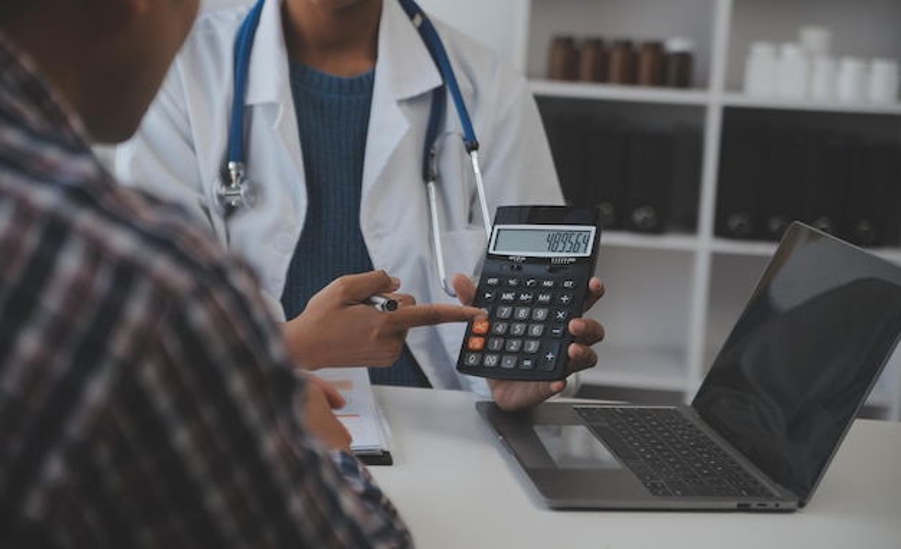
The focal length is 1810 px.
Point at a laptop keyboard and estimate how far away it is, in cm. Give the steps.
Pixel: (671, 453)
Opposite edges: (576, 407), (773, 496)
Size in pixels = √((773 - 576)² + (496 - 407)²) = 216 px
True size ≈ 22.1 cm
Distance from the camera = focal length · true size / size in pixels = 1810 · 22.1 / 216 = 185.2 cm
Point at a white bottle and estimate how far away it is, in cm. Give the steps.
Pixel: (792, 72)
Opposite edges: (790, 42), (792, 100)
Size in pixels = √((792 - 790)² + (100 - 42)²) = 58 px
True size ≈ 10.0 cm
Distance from the camera = focal length · true size / size in pixels = 1810 · 10.0 / 58 = 312.1 cm
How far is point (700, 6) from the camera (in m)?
3.315
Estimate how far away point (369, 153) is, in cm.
233.2
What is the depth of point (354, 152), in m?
2.354
